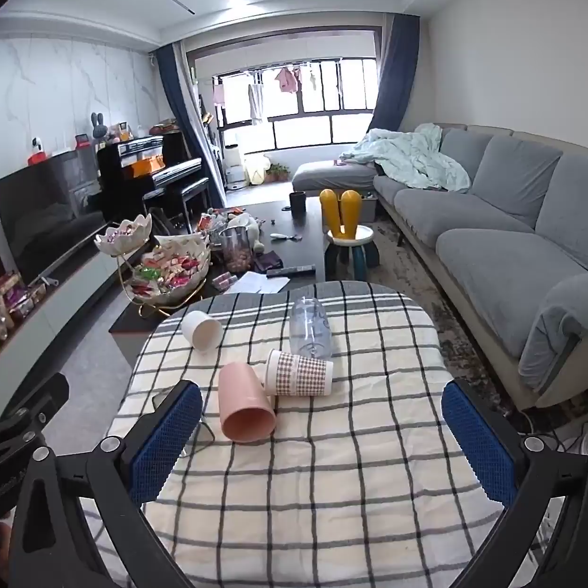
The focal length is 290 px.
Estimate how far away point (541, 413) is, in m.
0.755
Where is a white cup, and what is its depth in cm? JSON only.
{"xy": [203, 331], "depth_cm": 49.3}
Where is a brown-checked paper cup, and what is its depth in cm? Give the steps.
Location: (289, 374)
Endpoints: (266, 372), (332, 377)
Size in pixels = √((332 − 266)² + (377 − 372)²) = 66 px
Real size ≈ 9.2 cm
Distance from the camera = focal length × real size / size in pixels = 290 × 9.2 / 66 = 40.4 cm
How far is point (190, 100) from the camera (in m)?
2.589
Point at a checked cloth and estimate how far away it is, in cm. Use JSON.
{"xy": [363, 489], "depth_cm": 29.2}
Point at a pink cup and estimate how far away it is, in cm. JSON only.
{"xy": [247, 418], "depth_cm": 37.0}
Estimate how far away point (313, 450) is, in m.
0.344
